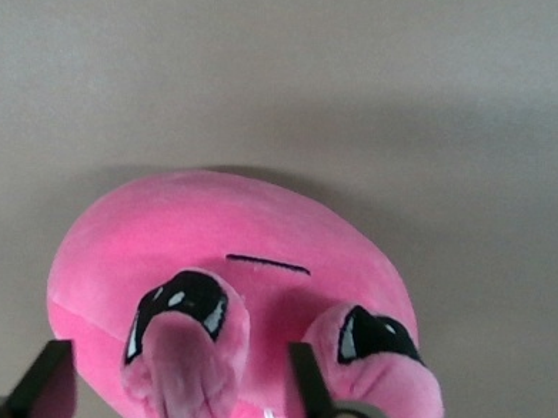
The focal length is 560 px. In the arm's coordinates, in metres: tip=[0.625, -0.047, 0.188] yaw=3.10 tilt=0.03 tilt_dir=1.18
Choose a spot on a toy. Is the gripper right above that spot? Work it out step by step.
Toy: pixel (187, 278)
Spot straight below the gripper: (182, 359)
Offset right in the image ≈ 0.001 m
Offset up in the image ≈ 0.021 m
Image right, in the arm's axes = (cos(yaw), sin(yaw)) = (cos(3.10), sin(3.10)) = (-0.999, 0.042)
Image up, in the arm's axes = (-sin(yaw), cos(yaw)) = (-0.042, -0.999)
Move = offset right * image right + offset up * image up = 0.001 * (-0.999, 0.042) + 0.021 * (-0.042, -0.999) = (-0.002, -0.021) m
Goal = tip + move = (0.625, -0.047) + (-0.002, -0.021) = (0.623, -0.068) m
Distance to move = sqrt((-0.002)^2 + (-0.021)^2) = 0.021 m
Lined up (within 0.02 m)? 0.021 >= 0.02, so no
